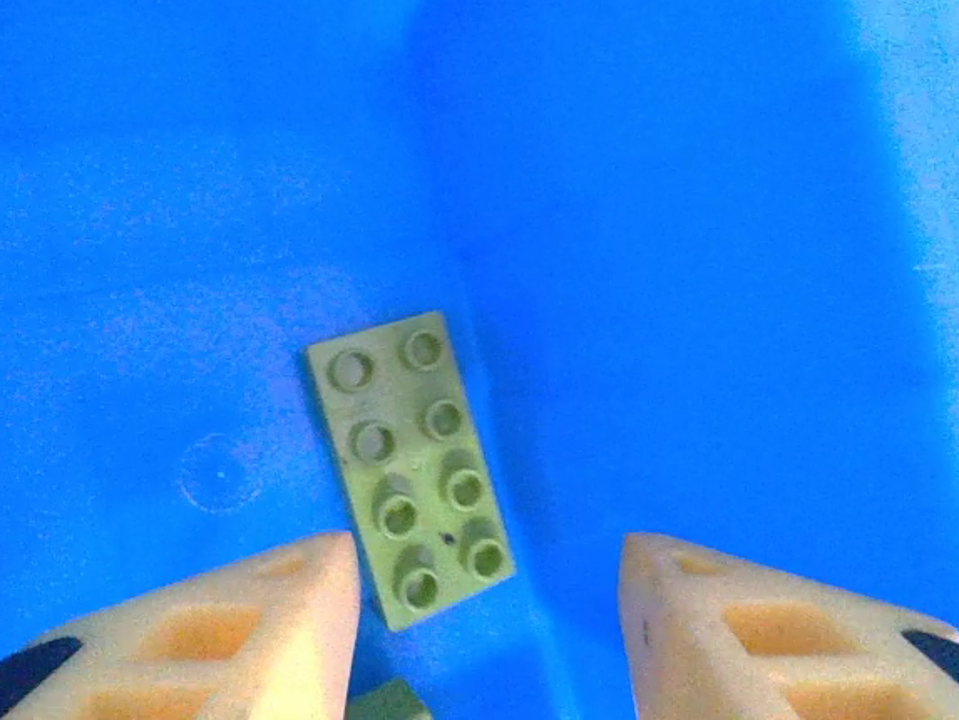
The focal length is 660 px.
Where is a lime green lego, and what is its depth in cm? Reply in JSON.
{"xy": [409, 466], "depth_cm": 14.5}
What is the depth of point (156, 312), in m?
0.135
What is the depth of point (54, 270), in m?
0.128
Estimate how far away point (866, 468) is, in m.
0.077
